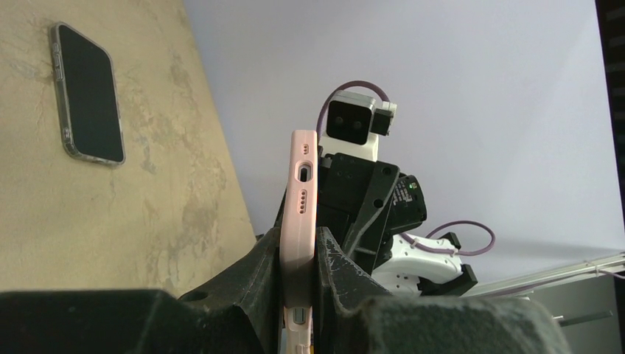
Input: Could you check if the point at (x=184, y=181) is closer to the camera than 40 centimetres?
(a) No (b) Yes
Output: a
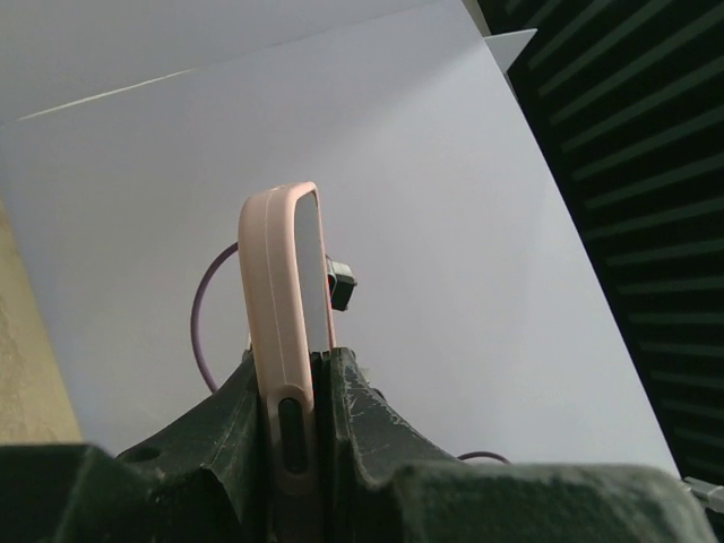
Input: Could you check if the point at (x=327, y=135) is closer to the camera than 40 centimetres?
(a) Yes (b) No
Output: b
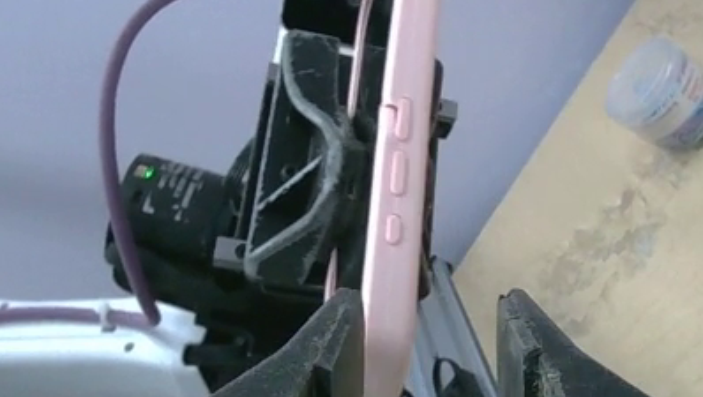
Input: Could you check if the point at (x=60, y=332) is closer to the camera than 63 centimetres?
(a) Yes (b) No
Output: a
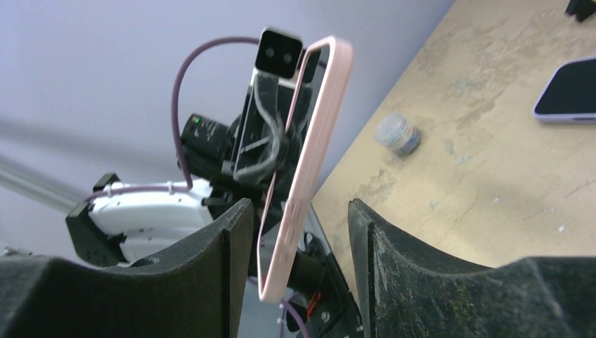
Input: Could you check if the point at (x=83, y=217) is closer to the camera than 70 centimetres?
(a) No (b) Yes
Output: b
